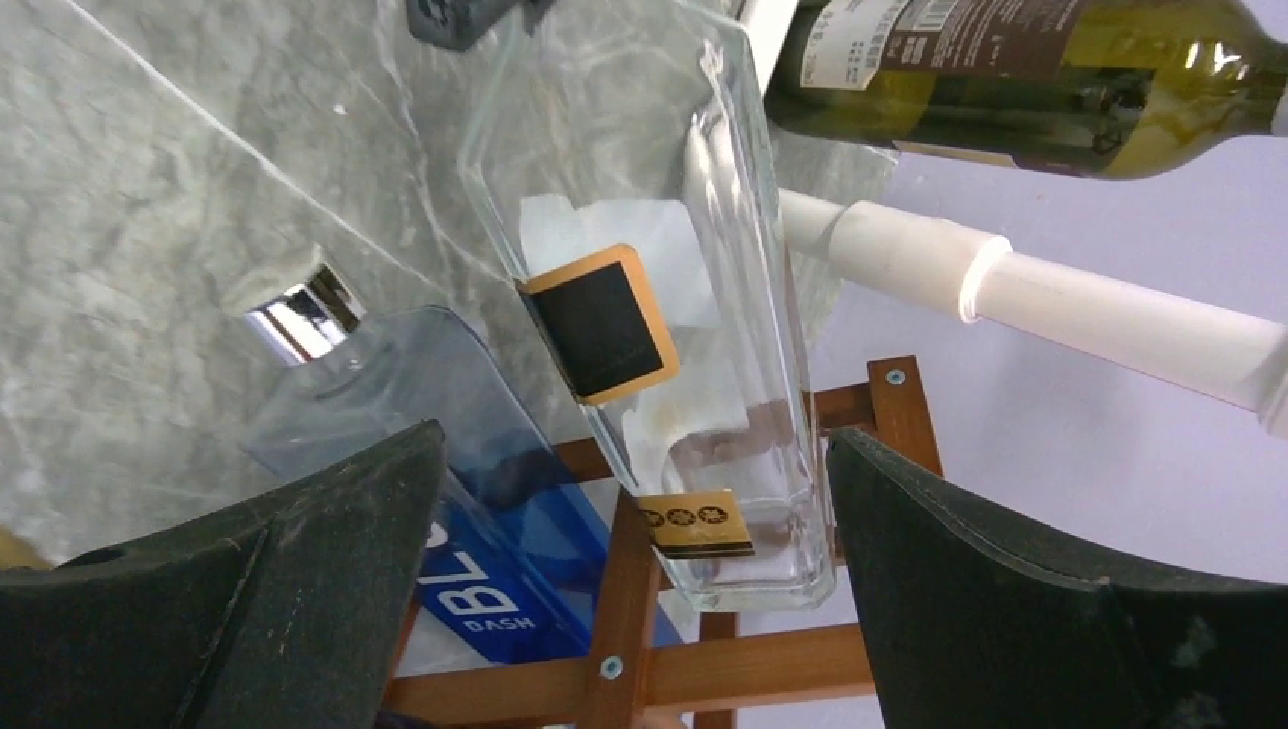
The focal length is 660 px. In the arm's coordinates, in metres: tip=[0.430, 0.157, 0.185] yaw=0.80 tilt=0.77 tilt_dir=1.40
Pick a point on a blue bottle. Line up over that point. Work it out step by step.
Blue bottle: pixel (391, 372)
Spot straight below the gripper: (374, 256)
Gap right in the image: about -0.026 m, after correcting for the viewing angle (in raw pixels, the point is right of the landing spot)
Gap up in the image: about -0.010 m
Image right, in the arm's axes = (cos(yaw), sin(yaw)) = (cos(0.80), sin(0.80)) = (0.697, 0.717)
Image up, in the arm's axes = (-sin(yaw), cos(yaw)) = (-0.717, 0.697)
Move = gap right * image right + gap up * image up = -0.026 * (0.697, 0.717) + (-0.010) * (-0.717, 0.697) = (-0.011, -0.026) m
Target = tip + move = (0.430, 0.157) + (-0.011, -0.026) = (0.419, 0.131) m
Distance to move = sqrt((-0.011)^2 + (-0.026)^2) = 0.028 m
Lined up to begin with (within 0.02 m)? 0.028 >= 0.02, so no
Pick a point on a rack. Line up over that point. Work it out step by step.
Rack: pixel (628, 687)
Spot straight below the gripper: (374, 256)
Gap right in the image: about 0.007 m
Gap up in the image: about -0.103 m
Image right, in the arm's axes = (cos(yaw), sin(yaw)) = (cos(0.80), sin(0.80)) = (0.697, 0.717)
Image up, in the arm's axes = (-sin(yaw), cos(yaw)) = (-0.717, 0.697)
Move = gap right * image right + gap up * image up = 0.007 * (0.697, 0.717) + (-0.103) * (-0.717, 0.697) = (0.079, -0.067) m
Target = tip + move = (0.430, 0.157) + (0.079, -0.067) = (0.509, 0.090) m
Distance to move = sqrt(0.079^2 + (-0.067)^2) = 0.104 m
Lined up to begin with (within 0.02 m)? 0.104 >= 0.02, so no
